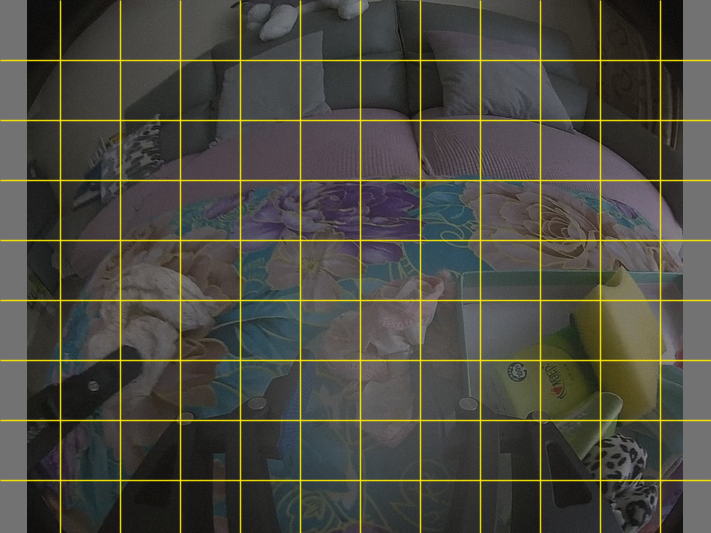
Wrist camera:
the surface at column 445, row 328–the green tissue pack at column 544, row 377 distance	7 cm
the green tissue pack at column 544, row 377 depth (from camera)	9 cm
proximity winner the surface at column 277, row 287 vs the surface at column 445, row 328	the surface at column 445, row 328
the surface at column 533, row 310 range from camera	14 cm
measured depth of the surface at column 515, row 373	10 cm
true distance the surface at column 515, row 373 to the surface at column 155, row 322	19 cm
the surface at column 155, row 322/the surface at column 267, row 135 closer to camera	the surface at column 155, row 322
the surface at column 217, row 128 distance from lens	61 cm
